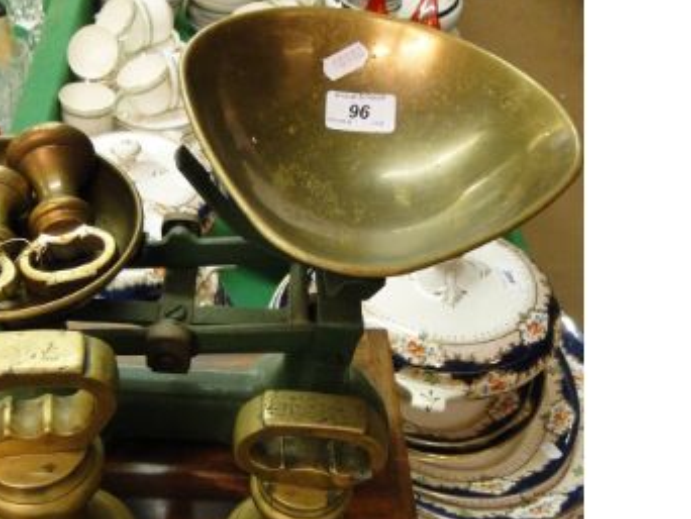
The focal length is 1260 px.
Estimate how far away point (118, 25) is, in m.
1.46
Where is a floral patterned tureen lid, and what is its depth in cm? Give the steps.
Location: (467, 324)
Edge pixels: (392, 348), (554, 299)
Span in pixels = sqrt((554 - 392)^2 + (348 - 299)^2) = 169 px
True span ≈ 14.3 cm
Depth = focal length * true span / span in pixels = 1260 * 14.3 / 169 = 106.6 cm
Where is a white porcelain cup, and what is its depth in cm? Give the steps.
Location: (146, 83)
Edge pixels: (144, 53), (148, 116)
Span in pixels = sqrt((148 - 144)^2 + (116 - 53)^2) = 63 px
True span ≈ 6.9 cm
Depth = focal length * true span / span in pixels = 1260 * 6.9 / 63 = 138.0 cm
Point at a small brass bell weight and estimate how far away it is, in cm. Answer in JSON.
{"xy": [39, 471], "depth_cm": 77.1}
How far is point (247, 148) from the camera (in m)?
0.85
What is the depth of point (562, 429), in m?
1.14
